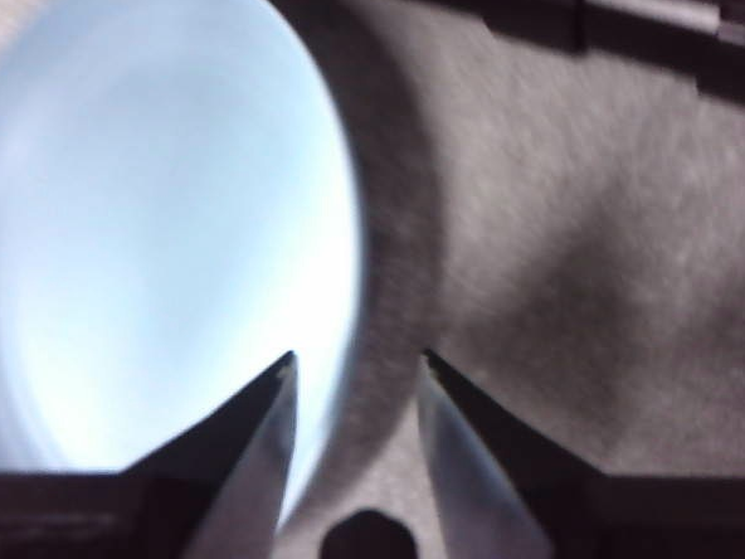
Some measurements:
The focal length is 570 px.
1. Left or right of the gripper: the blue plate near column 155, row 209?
For the blue plate, it's left.
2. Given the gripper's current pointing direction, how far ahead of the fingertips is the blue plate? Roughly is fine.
Approximately 0.06 meters.
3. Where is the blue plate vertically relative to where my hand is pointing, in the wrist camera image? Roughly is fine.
Nudge it 0.02 meters up.
